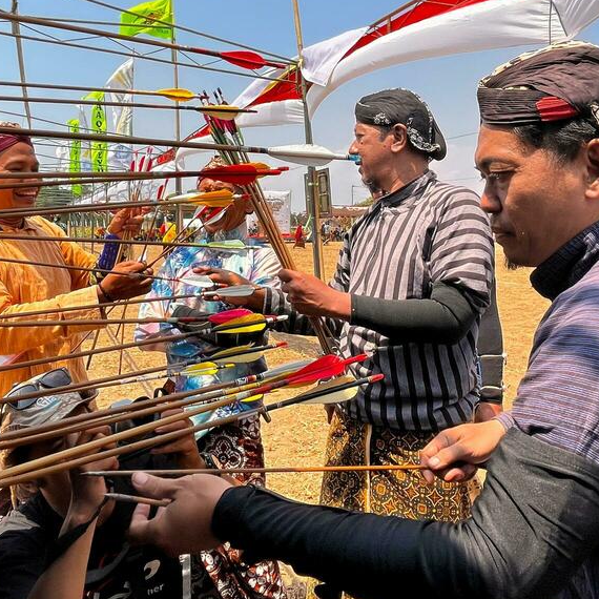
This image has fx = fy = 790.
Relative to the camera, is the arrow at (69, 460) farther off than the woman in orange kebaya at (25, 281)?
no

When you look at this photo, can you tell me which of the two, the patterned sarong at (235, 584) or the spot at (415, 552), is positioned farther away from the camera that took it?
the patterned sarong at (235, 584)

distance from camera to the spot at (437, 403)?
~197.4 centimetres

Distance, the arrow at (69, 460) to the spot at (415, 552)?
~41.7 centimetres

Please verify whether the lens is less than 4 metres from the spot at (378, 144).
yes

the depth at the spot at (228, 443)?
~241.0 centimetres

